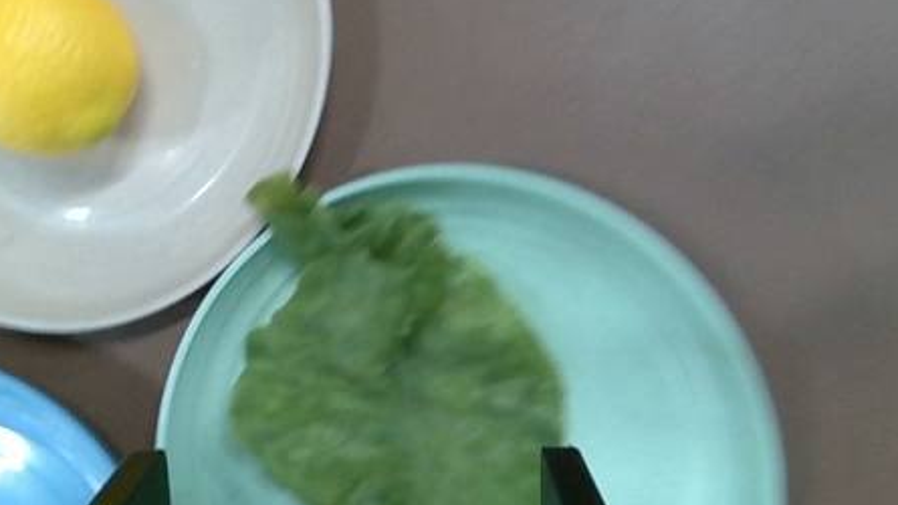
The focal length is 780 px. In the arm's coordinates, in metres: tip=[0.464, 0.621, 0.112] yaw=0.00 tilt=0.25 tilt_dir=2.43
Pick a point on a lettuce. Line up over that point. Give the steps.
Lettuce: at (398, 392)
Where the gripper would land: (423, 380)
Gap right in the picture ≈ -0.009 m
Gap up in the picture ≈ -0.004 m
Picture right, in the arm's axes = (cos(yaw), sin(yaw)) = (cos(0.00), sin(0.00)) = (1.000, 0.000)
Picture up, in the arm's axes = (-sin(yaw), cos(yaw)) = (0.000, 1.000)
Move = gap right × picture right + gap up × picture up = -0.009 × (1.000, 0.000) + (-0.004) × (0.000, 1.000) = (-0.009, -0.004) m
New position = tip + move = (0.464, 0.621) + (-0.009, -0.004) = (0.455, 0.617) m
Length of the move = √((-0.009)² + (-0.004)²) = 0.010 m
Lined up to begin with (within 0.02 m)? 0.010 < 0.02, so yes
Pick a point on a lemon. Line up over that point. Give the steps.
Lemon: at (19, 41)
Where the gripper would land: (423, 380)
Gap right in the picture ≈ -0.113 m
Gap up in the picture ≈ 0.107 m
Picture right, in the arm's axes = (cos(yaw), sin(yaw)) = (cos(0.00), sin(0.00)) = (1.000, 0.000)
Picture up, in the arm's axes = (-sin(yaw), cos(yaw)) = (0.000, 1.000)
Move = gap right × picture right + gap up × picture up = -0.113 × (1.000, 0.000) + 0.107 × (0.000, 1.000) = (-0.113, 0.107) m
New position = tip + move = (0.464, 0.621) + (-0.113, 0.107) = (0.351, 0.728) m
Length of the move = √((-0.113)² + 0.107²) = 0.156 m
Lined up to begin with (within 0.02 m)? 0.156 ≥ 0.02, so no
